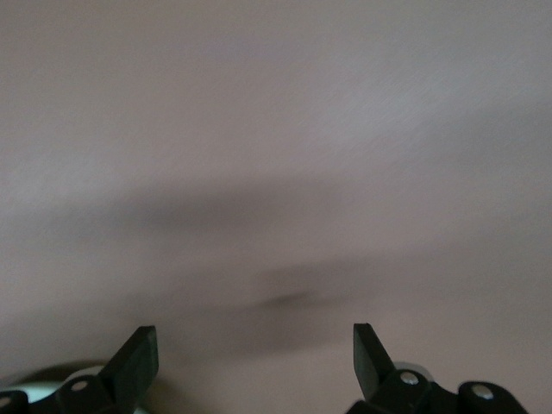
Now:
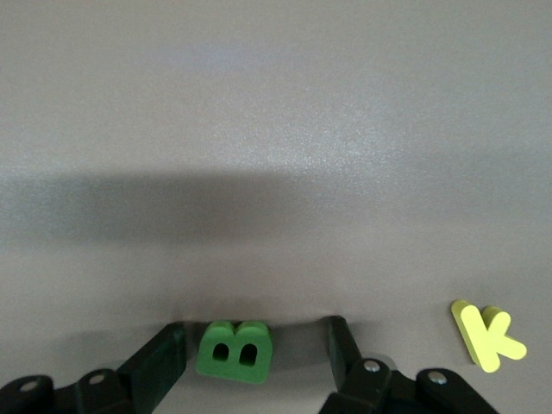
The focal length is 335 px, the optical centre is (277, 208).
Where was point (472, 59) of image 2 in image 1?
out of view
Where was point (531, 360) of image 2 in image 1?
out of view
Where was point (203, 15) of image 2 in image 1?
out of view
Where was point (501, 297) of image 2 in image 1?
out of view
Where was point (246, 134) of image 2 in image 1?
out of view
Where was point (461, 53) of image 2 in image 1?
out of view
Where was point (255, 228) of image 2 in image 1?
out of view
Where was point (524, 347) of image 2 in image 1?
out of view
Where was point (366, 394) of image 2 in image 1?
on the gripper
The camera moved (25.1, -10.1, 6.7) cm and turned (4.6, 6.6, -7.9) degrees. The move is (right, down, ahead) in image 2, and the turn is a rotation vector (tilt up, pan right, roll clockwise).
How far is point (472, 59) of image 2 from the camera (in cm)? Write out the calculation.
Same point in image 1: out of view, so can't triangulate
Depth ~ 14.5 cm
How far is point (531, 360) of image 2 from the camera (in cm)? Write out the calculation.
Same point in image 1: out of view, so can't triangulate
Depth ~ 15.7 cm
